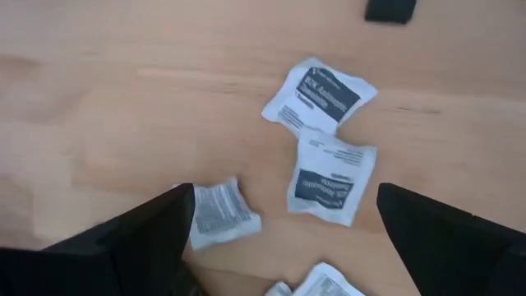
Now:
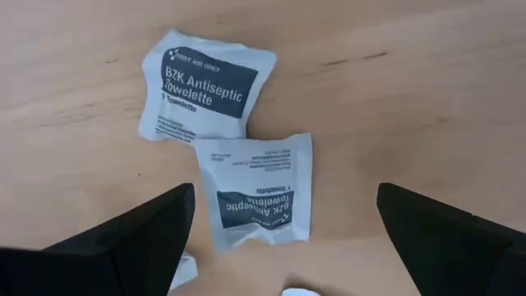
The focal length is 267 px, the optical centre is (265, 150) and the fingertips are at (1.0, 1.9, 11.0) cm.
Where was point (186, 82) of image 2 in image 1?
[317, 89]
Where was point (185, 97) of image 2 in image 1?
[310, 98]
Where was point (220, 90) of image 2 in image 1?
[335, 101]
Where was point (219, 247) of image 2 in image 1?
[285, 211]
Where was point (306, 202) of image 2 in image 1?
[358, 196]
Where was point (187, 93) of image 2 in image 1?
[313, 96]
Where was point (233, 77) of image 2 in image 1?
[345, 96]
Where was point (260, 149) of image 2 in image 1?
[344, 146]
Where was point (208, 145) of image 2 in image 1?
[311, 133]
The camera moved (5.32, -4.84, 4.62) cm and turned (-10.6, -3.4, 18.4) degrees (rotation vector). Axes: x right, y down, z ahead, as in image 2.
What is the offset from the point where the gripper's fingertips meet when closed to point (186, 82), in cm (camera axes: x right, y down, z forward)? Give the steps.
Match in image 1: (317, 89)
Lens distortion: small
With the camera's turn undone = (317, 89) rotated by (10.6, 3.4, -18.4) degrees = (305, 16)
Parallax in x = 305 - 186 = 119 px
Pixels from centre = 305 - 265 = 40 px
Depth = (focal length × move right - pixels from centre × move ahead) / parallax = (267 × 5.32 - 40 × 4.62) / 119 = (1420.44 - 184.8) / 119 = 1235.64 / 119 = 10.4 cm
Right of the camera = (x - centre x) × depth / focal length = (186 - 265) × 10.4 / 267 = -3.1 cm
Down from the camera = (y - centre y) × depth / focal length = (82 - 150) × 10.4 / 267 = -2.6 cm
Offset = (right, down, depth) - fingertips = (-3.1, -2.6, 10.4) - (1.0, 1.9, 11.0) = (-4.1, -4.5, -0.6) cm
Between the fingers? no
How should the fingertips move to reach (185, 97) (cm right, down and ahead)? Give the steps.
Match in image 1: (310, 98)
Lens distortion: small
With the camera's turn undone = (310, 98) rotated by (10.6, 3.4, -18.4) degrees = (301, 29)
Parallax in x = 301 - 185 = 116 px
Pixels from centre = 301 - 265 = 36 px
Depth = (focal length × move right - pixels from centre × move ahead) / parallax = (267 × 5.32 - 36 × 4.62) / 116 = (1420.44 - 166.32) / 116 = 1254.12 / 116 = 10.8 cm
Right of the camera = (x - centre x) × depth / focal length = (185 - 265) × 10.8 / 267 = -3.2 cm
Down from the camera = (y - centre y) × depth / focal length = (97 - 150) × 10.8 / 267 = -2.1 cm
Offset = (right, down, depth) - fingertips = (-3.2, -2.1, 10.8) - (1.0, 1.9, 11.0) = (-4.2, -4.0, -0.2) cm
Between the fingers? no
